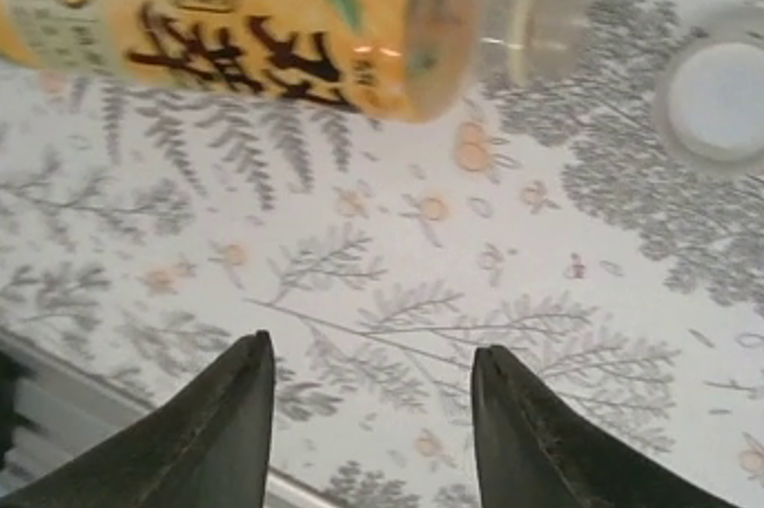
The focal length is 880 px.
**Question:** Poking the whitish cap at column 731, row 99 so it drifts toward the amber bottle at column 223, row 5: right or left side, as the camera sees it?
**Answer:** Right.

**Question:** Reading the photo row by row from the bottom, which of the amber bottle at column 223, row 5 or the whitish cap at column 731, row 99 would you reach first?
**Answer:** The whitish cap.

**Question:** In image coordinates where x increases rightward, what sign, positive or negative, does the horizontal displacement from the amber bottle at column 223, row 5 to the whitish cap at column 731, row 99 have?
**Answer:** Positive.

**Question:** If y grows downward from the top of the photo, does the whitish cap at column 731, row 99 have a bigger y than the amber bottle at column 223, row 5?
**Answer:** Yes.

